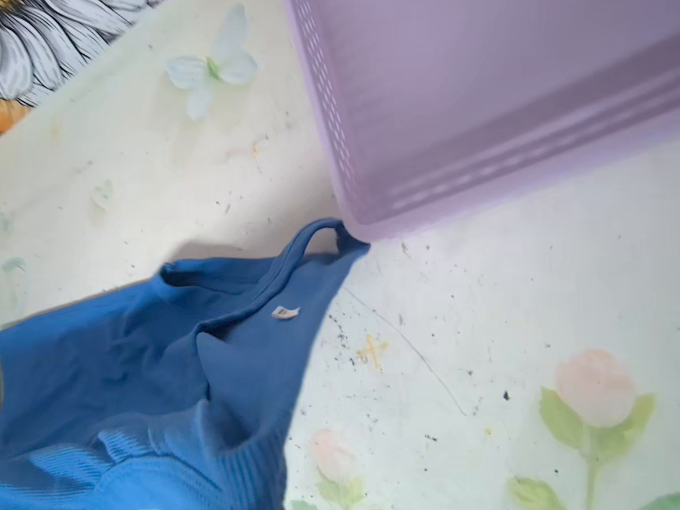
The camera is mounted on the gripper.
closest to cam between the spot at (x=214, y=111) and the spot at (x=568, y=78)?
the spot at (x=568, y=78)

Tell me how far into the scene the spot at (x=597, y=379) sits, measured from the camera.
28.1 cm

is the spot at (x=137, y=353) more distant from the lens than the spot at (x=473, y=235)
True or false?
true

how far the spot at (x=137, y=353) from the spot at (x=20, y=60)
38.8 cm

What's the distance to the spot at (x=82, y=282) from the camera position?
41.1 cm

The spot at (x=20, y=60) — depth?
43.7 cm

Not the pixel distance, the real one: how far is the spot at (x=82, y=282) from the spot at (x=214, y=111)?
24.7 cm

